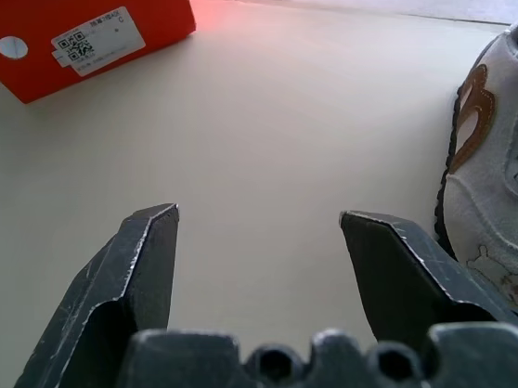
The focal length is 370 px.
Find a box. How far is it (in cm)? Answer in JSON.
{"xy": [45, 34], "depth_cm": 24.7}
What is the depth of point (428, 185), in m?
0.200
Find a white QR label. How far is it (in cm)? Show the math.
Location: (92, 45)
Edge pixels: (58, 62), (134, 25)
Size in pixels = sqrt((134 - 58)^2 + (62 - 25)^2) = 85 px
Physical size ≈ 6.2 cm
Depth = focal length * physical size / size in pixels = 370 * 6.2 / 85 = 27.0 cm
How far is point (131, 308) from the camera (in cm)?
6.2
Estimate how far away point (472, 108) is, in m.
0.178
